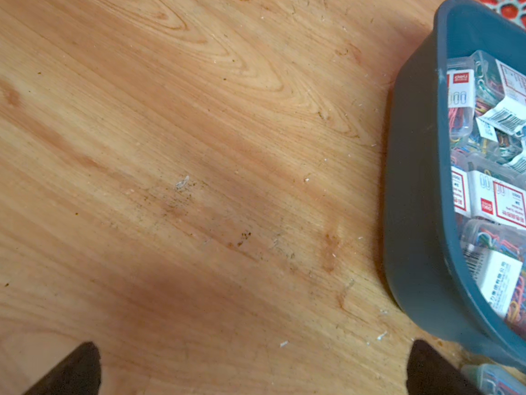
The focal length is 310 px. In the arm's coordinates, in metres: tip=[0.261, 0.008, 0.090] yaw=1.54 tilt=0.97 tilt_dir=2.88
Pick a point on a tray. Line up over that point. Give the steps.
Tray: pixel (422, 202)
Going straight down, the gripper lands at: (205, 353)
Gap right in the picture ≈ 0.112 m
Gap up in the picture ≈ 0.072 m
Picture right, in the arm's axes = (cos(yaw), sin(yaw)) = (cos(1.54), sin(1.54)) = (0.031, 1.000)
Picture up, in the arm's axes = (-sin(yaw), cos(yaw)) = (-1.000, 0.031)
Move = gap right · picture right + gap up · picture up = 0.112 · (0.031, 1.000) + 0.072 · (-1.000, 0.031) = (-0.069, 0.114) m
Goal = tip + move = (0.261, 0.008) + (-0.069, 0.114) = (0.192, 0.122) m
Distance to move = √((-0.069)² + 0.114²) = 0.133 m
Lined up already (within 0.02 m)? 0.133 ≥ 0.02, so no
